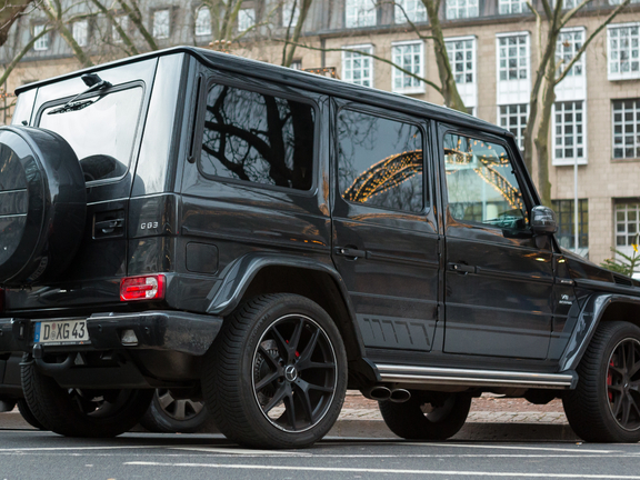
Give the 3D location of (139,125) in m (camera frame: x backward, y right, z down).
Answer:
(-5.18, -0.95, -0.60)

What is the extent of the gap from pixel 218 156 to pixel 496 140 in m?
2.64

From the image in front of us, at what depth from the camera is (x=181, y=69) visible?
16.8 feet

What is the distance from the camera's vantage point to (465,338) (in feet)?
20.6

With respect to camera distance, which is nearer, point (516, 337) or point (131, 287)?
point (131, 287)

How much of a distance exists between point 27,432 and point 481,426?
364cm

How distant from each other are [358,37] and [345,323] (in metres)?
37.4

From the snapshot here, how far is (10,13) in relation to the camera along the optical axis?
1215 centimetres

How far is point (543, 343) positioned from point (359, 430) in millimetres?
2095

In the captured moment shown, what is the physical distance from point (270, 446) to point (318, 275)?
0.99 metres

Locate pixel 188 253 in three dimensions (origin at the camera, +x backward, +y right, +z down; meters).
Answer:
(-4.86, -0.65, 0.07)

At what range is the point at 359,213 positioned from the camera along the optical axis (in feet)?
18.9

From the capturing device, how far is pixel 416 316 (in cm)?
598

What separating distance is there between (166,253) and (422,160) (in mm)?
2160

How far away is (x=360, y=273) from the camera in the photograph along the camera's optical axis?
567 cm

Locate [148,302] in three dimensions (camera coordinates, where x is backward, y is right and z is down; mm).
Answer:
(-4829, -841, 307)

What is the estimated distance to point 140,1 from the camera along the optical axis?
24.1 m

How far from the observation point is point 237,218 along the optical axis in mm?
5079

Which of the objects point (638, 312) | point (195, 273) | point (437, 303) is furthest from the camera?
point (638, 312)

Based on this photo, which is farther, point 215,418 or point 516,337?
point 516,337

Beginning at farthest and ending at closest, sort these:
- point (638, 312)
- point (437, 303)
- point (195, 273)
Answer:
point (638, 312), point (437, 303), point (195, 273)

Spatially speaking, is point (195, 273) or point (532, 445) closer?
point (195, 273)

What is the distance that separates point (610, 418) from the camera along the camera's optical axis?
7017 millimetres
